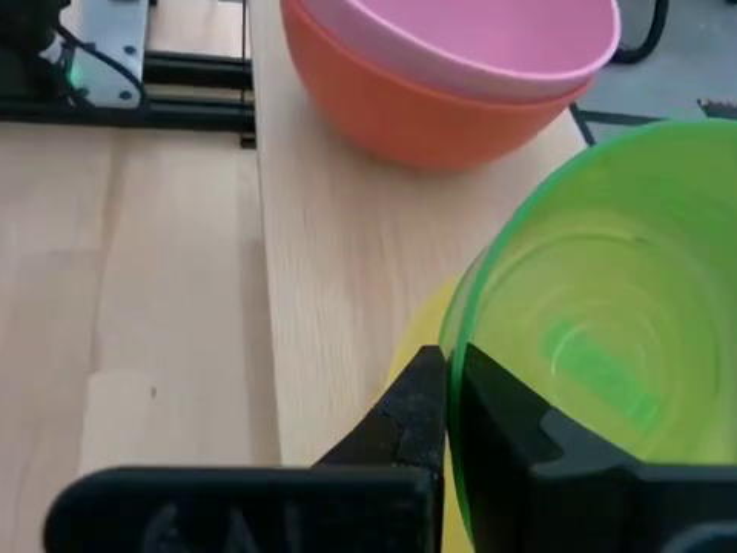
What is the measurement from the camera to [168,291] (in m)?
0.34

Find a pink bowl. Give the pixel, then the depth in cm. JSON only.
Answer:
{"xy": [467, 37], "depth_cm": 25.8}

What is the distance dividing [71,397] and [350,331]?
19.8cm

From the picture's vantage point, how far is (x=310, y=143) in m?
0.23

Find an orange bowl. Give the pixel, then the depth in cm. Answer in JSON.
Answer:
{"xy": [406, 125], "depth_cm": 19.5}

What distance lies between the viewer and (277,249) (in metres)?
0.20

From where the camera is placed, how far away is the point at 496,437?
67 millimetres

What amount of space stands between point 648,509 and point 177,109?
0.42m

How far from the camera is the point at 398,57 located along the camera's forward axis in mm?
175

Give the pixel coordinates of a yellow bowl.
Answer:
(418, 341)

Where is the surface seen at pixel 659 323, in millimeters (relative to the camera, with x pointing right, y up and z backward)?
(85, -14, -140)

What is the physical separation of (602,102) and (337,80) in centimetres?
220.4

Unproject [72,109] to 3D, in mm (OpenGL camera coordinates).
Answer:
(-219, 124, -378)

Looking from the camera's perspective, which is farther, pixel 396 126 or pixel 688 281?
pixel 396 126

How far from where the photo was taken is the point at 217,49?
444mm

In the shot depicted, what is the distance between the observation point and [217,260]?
355mm

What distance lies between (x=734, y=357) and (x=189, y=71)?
42.0cm

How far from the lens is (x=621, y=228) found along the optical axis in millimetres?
134

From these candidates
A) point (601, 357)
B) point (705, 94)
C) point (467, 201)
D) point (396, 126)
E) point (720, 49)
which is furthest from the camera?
point (720, 49)

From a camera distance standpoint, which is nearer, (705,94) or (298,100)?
(298,100)

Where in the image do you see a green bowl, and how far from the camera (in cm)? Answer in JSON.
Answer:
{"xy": [653, 307], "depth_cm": 14.0}
